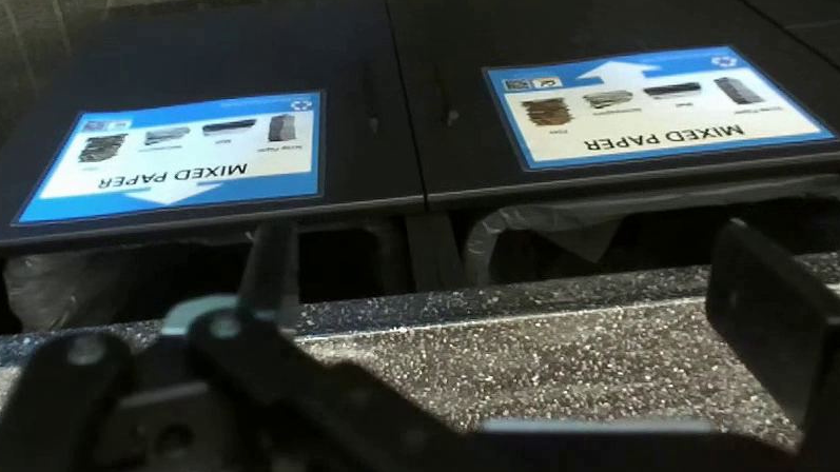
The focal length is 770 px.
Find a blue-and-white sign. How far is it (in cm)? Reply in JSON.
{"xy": [213, 152], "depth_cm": 79.1}
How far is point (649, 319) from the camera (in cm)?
52.6
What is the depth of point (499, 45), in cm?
95.8
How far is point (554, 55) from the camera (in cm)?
91.6
